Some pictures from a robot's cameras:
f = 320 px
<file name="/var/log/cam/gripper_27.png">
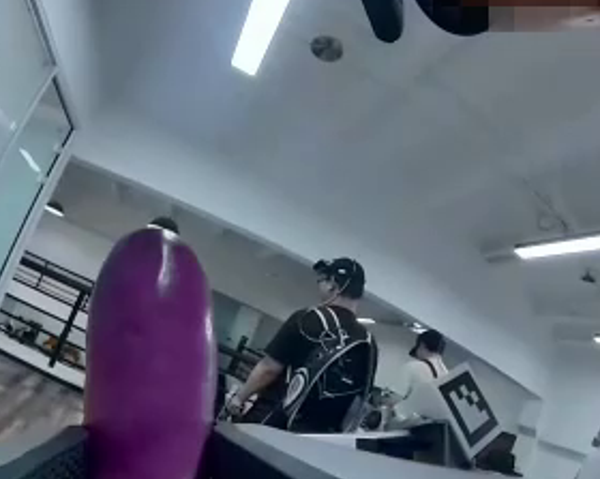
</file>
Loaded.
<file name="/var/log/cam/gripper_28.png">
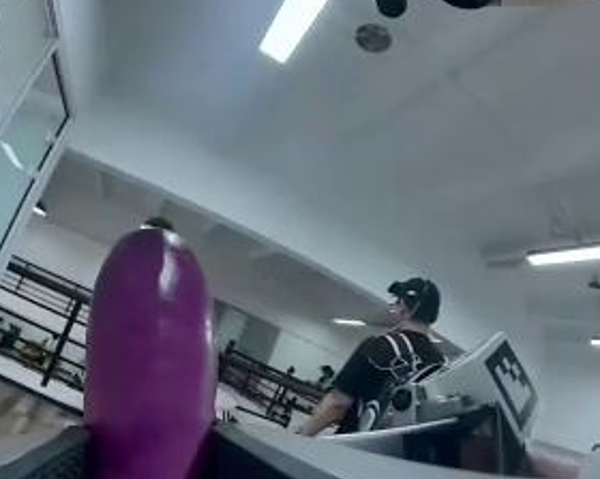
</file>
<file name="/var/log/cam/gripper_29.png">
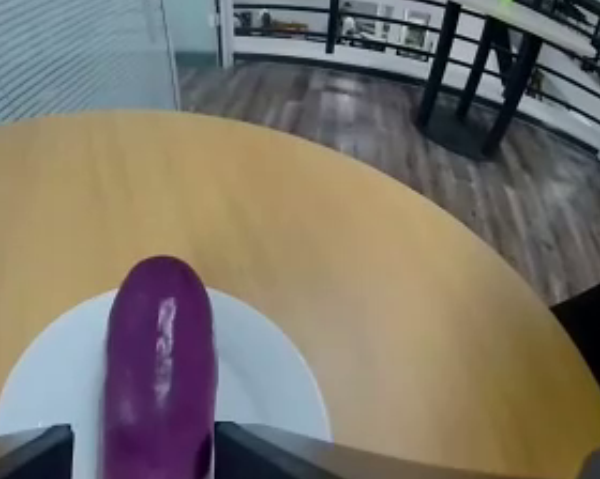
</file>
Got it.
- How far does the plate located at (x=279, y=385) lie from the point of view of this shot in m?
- In this image, the depth of the plate located at (x=279, y=385) is roughly 0.15 m.
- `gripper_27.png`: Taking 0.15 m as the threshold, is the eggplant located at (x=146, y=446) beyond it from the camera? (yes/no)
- No.
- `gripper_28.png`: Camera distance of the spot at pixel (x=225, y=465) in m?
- The estimated depth of the spot at pixel (x=225, y=465) from the camera is 0.09 m.
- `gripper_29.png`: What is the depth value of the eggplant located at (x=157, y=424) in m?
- From where the picture was taken, the eggplant located at (x=157, y=424) is about 0.08 m away.
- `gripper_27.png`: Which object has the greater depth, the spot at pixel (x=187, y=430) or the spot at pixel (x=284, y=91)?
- Of the spot at pixel (x=187, y=430) and the spot at pixel (x=284, y=91), the one sitting further away is the spot at pixel (x=284, y=91).
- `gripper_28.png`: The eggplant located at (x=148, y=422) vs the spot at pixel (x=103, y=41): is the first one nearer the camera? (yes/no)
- Yes.
